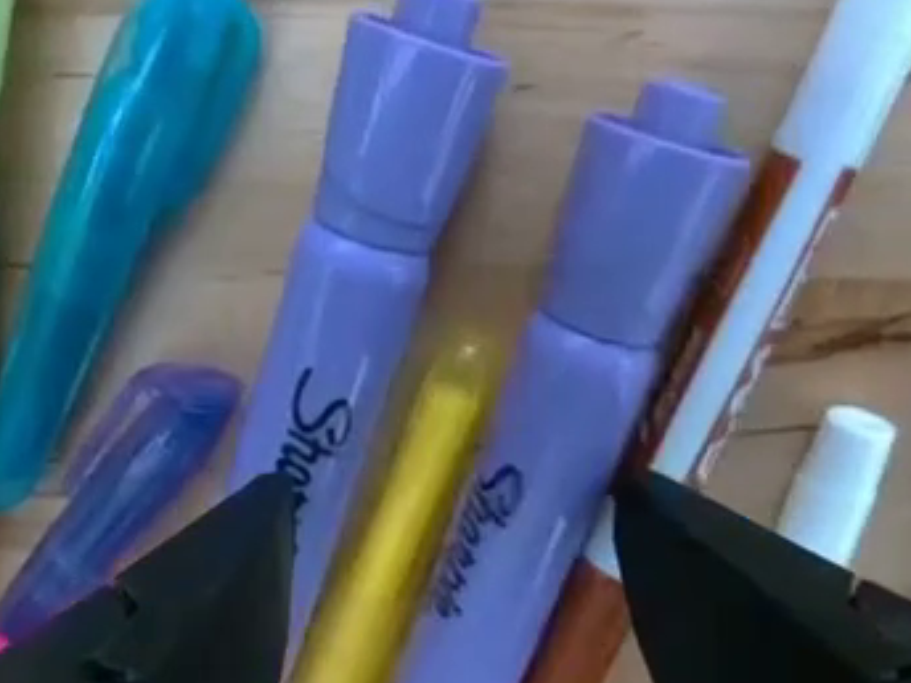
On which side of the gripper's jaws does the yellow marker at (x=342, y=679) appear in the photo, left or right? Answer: left
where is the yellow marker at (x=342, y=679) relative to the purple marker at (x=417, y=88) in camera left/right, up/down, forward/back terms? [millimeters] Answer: 10 left; 77 down; 34 forward
